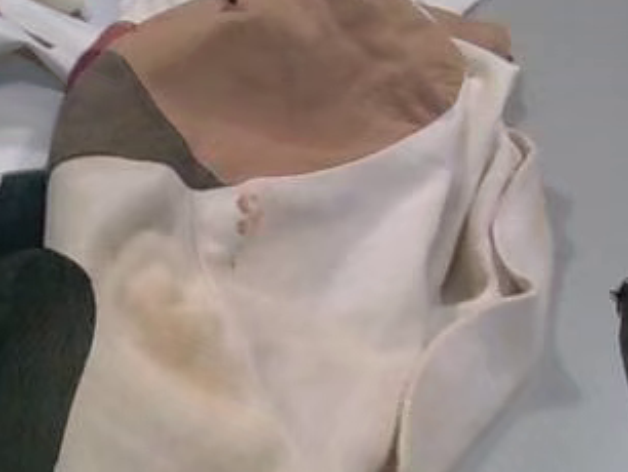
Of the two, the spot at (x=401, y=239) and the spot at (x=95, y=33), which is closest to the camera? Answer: The spot at (x=401, y=239) is closest.
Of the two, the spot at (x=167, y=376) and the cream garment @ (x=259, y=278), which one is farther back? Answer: the cream garment @ (x=259, y=278)
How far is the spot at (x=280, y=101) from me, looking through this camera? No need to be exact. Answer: Its depth is about 224 mm.
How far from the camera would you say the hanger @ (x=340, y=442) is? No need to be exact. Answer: I don't see a hanger.
